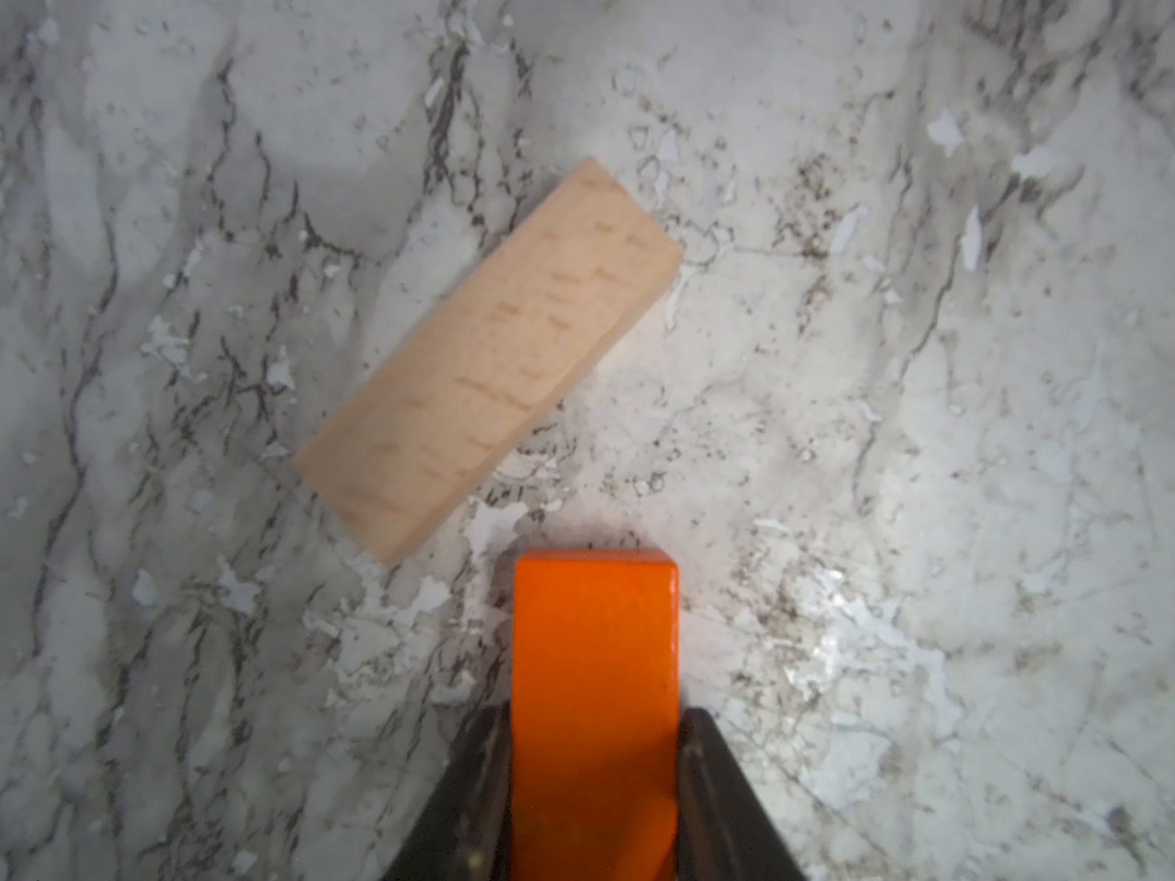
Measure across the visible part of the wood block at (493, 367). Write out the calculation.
Actual size ~ 2.7 cm
Edge pixels: (433, 308), (542, 415)
Size in the image = sqrt((542 - 433)**2 + (415 - 308)**2) = 153 px
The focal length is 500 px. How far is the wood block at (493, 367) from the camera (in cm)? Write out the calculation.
Distance from the camera = focal length * actual size / size in the image = 500 * 2.7 / 153 = 8.8 cm
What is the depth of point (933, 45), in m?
0.10
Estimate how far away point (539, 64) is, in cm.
10.7
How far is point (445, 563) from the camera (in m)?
0.10
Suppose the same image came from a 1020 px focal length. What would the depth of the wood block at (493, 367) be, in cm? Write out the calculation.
Distance from the camera = focal length * actual size / size in the image = 1020 * 2.7 / 153 = 18.0 cm
